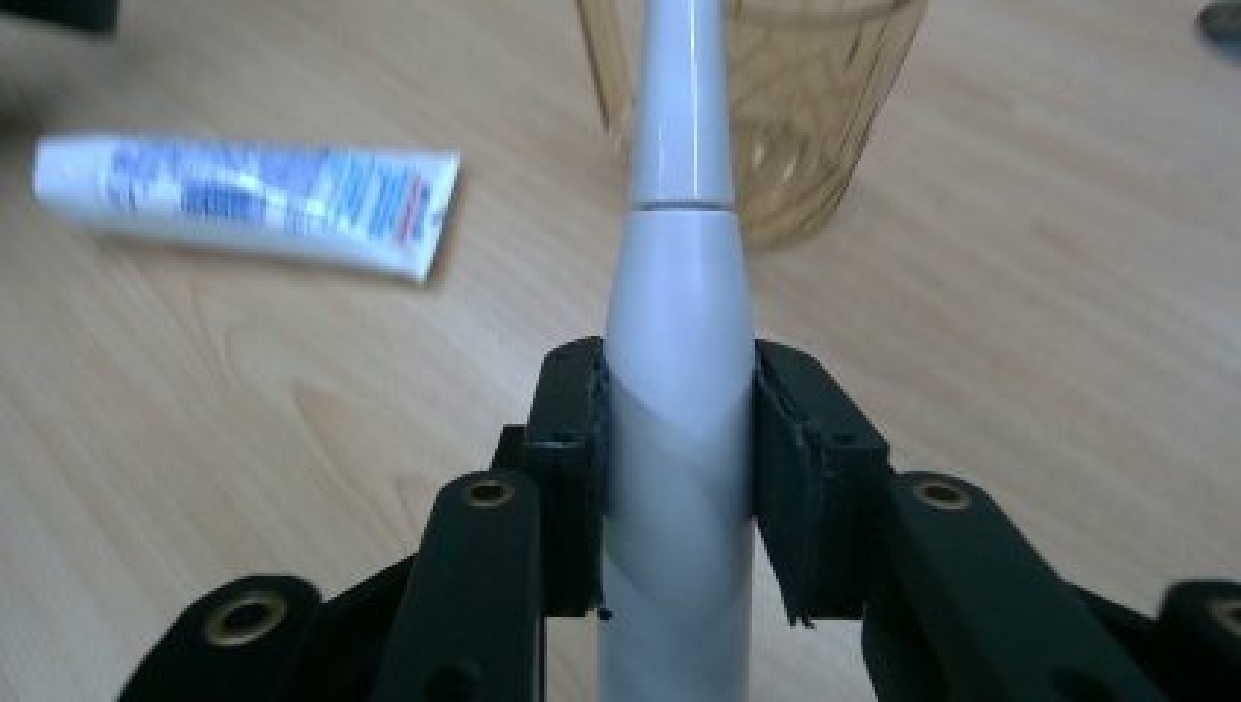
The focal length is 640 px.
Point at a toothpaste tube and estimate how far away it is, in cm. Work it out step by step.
Position in the image: (329, 206)
Edges: (241, 249), (247, 144)
Span in pixels = √((247 − 241)² + (249 − 144)²) = 105 px
True span ≈ 4.2 cm
Distance from the camera = focal length × true span / span in pixels = 640 × 4.2 / 105 = 25.6 cm
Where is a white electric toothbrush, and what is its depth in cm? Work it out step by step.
Position in the image: (677, 343)
Edges: (607, 350), (754, 352)
Span in pixels = √((754 − 607)² + (352 − 350)²) = 147 px
True span ≈ 2.2 cm
Distance from the camera = focal length × true span / span in pixels = 640 × 2.2 / 147 = 9.6 cm
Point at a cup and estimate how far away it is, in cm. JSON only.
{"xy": [815, 51], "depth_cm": 16.1}
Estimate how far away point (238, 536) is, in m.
0.211
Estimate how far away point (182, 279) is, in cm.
25.9
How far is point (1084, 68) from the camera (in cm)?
27.6
